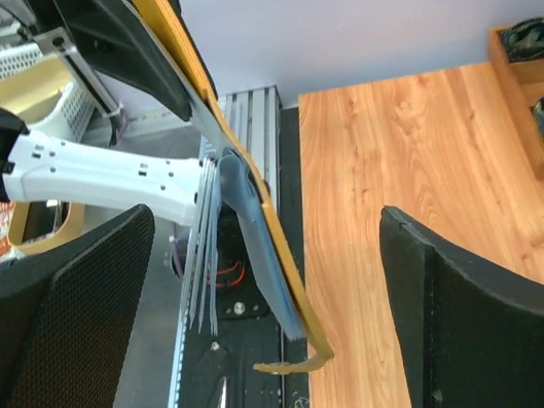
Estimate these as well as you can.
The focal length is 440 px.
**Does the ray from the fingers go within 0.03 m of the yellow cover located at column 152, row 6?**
No.

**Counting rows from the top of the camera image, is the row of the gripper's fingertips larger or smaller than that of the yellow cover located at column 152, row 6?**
Larger.

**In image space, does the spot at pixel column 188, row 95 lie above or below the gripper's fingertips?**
Above.

